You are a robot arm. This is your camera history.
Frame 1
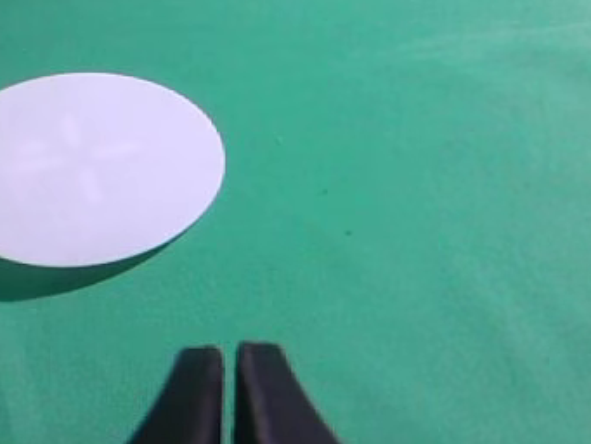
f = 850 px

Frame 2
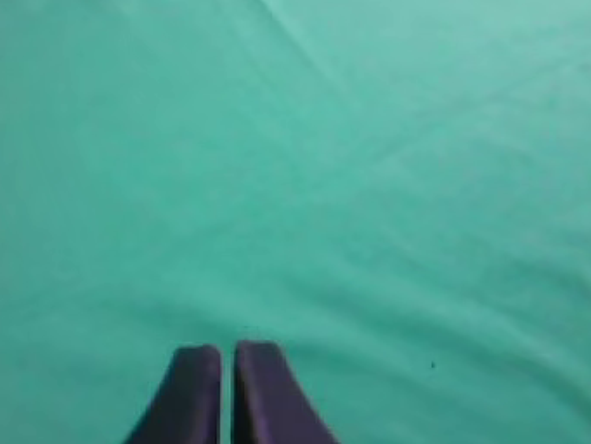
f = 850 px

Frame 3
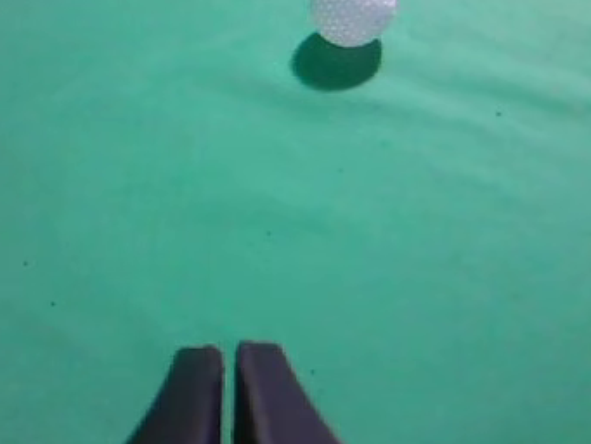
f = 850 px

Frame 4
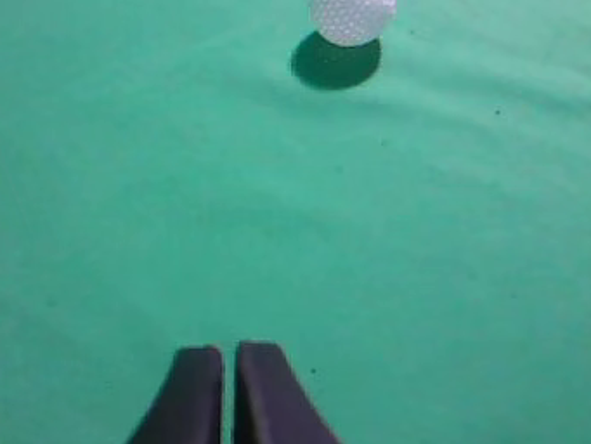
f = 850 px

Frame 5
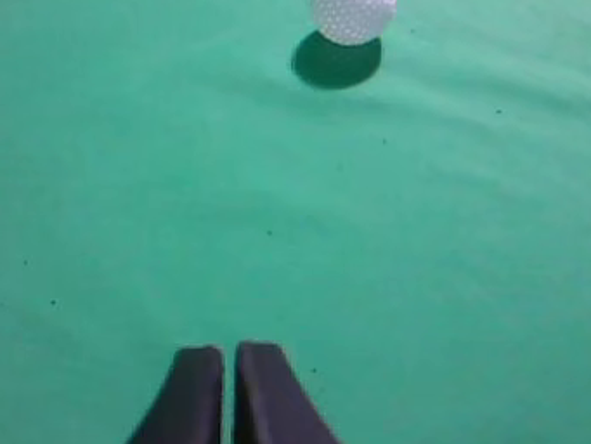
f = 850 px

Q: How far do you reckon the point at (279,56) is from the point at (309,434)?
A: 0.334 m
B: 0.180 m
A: A
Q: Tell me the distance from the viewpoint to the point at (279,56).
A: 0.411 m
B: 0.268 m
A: A
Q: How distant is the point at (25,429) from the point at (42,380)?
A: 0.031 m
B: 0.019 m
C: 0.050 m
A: B
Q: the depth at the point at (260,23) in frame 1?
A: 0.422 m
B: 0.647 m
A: A
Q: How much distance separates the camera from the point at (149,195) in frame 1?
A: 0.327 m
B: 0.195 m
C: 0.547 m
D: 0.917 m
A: A
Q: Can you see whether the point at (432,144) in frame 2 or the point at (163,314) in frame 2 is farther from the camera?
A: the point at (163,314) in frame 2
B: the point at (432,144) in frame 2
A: B
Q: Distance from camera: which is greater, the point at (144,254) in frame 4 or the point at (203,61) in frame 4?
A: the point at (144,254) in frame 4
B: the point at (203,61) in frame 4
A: B
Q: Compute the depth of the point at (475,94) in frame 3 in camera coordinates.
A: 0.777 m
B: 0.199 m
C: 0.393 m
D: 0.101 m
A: C
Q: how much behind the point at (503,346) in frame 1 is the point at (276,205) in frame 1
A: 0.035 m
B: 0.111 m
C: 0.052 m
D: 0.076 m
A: C
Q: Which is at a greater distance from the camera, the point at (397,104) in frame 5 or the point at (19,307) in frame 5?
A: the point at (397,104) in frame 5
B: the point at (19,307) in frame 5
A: A
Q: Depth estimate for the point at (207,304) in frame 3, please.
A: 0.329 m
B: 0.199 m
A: A
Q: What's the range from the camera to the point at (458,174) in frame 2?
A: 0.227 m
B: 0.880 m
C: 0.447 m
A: C
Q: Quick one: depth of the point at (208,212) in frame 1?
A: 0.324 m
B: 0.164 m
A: A
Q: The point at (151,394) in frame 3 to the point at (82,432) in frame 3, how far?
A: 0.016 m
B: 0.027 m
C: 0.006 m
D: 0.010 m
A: B
